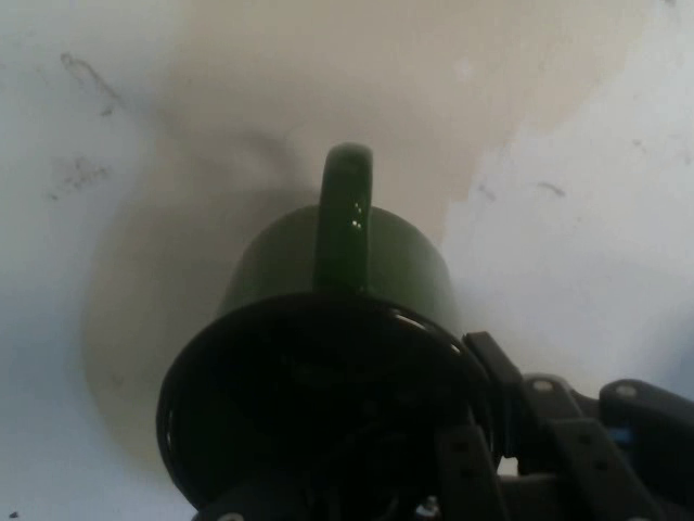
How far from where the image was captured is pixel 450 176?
244 mm

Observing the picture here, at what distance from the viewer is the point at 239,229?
0.842ft

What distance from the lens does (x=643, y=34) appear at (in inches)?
8.88

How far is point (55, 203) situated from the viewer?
25.9cm

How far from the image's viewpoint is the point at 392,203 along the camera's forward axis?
24.9cm

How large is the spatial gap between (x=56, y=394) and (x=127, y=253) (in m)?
0.074

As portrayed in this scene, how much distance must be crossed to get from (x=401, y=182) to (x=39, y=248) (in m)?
0.147

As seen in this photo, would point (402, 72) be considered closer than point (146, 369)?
Yes

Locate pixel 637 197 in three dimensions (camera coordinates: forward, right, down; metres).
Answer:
(0.241, 0.105, -0.023)

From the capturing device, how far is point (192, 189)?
0.253 meters

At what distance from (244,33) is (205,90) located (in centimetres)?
2.5

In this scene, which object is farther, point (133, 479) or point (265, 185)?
point (133, 479)

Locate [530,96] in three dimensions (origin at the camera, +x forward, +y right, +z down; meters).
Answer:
(0.234, 0.065, -0.058)

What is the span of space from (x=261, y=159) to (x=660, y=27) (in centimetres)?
14.7

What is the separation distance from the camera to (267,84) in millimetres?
240

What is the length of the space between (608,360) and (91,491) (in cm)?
22.9

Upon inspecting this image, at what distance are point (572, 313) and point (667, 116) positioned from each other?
79 millimetres

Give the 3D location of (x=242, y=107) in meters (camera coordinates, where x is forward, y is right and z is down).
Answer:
(0.243, -0.039, -0.056)

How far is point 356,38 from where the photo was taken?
234mm

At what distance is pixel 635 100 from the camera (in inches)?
9.11
